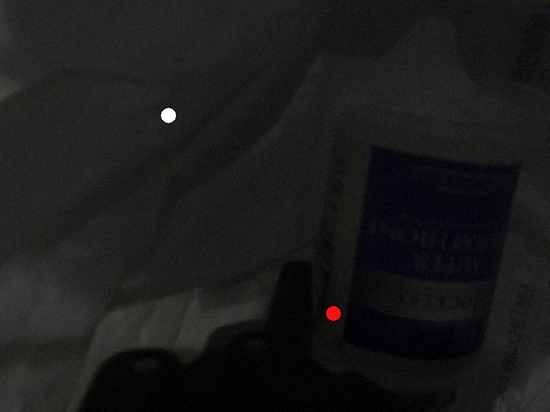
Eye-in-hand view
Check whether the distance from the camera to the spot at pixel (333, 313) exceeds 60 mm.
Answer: yes
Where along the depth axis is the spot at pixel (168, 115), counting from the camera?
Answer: 124 mm
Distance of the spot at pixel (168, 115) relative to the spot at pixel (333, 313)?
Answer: 60 mm
